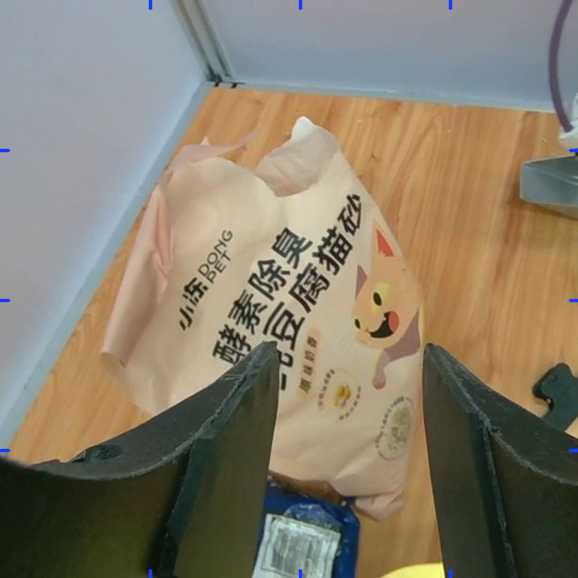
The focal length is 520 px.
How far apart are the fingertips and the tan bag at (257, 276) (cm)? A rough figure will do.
approximately 20 centimeters
